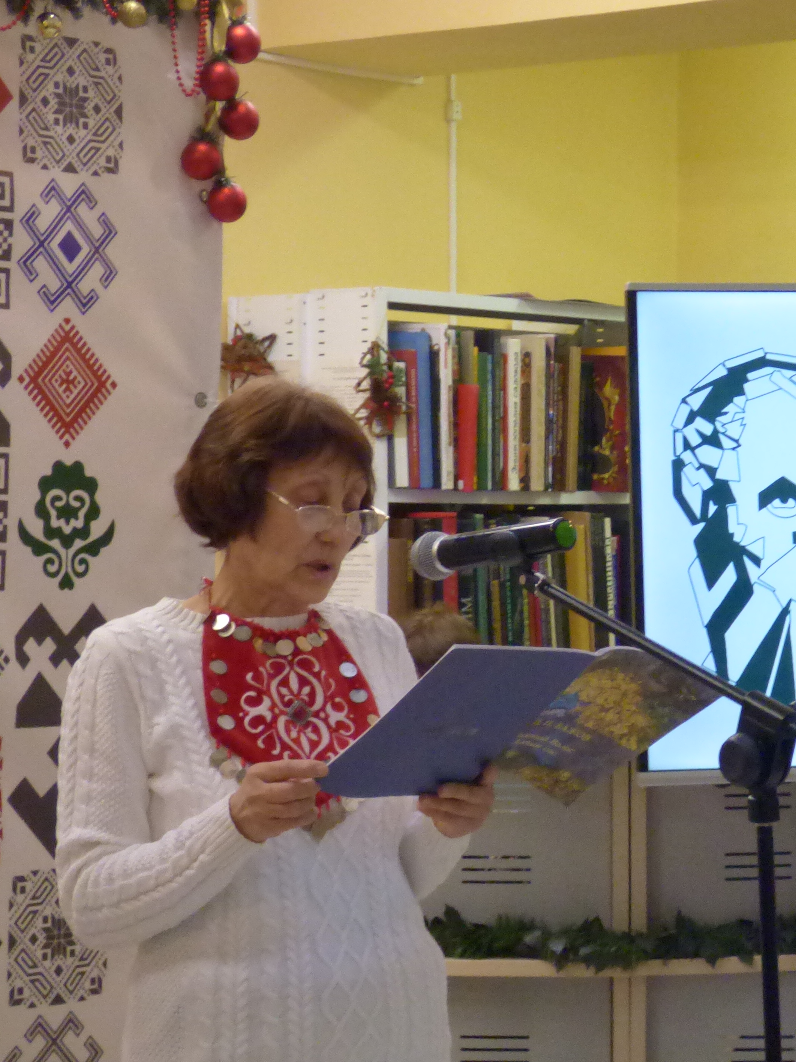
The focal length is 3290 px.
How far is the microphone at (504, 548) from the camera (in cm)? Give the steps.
Opposite edges: (410, 559), (575, 539)
Real size parallel to the image plane: about 17.4 cm
Size in the image = sqrt((575 - 410)^2 + (559 - 539)^2) = 166 px
Distance from the camera = focal length * real size / size in the image = 3290 * 17.4 / 166 = 344.9 cm
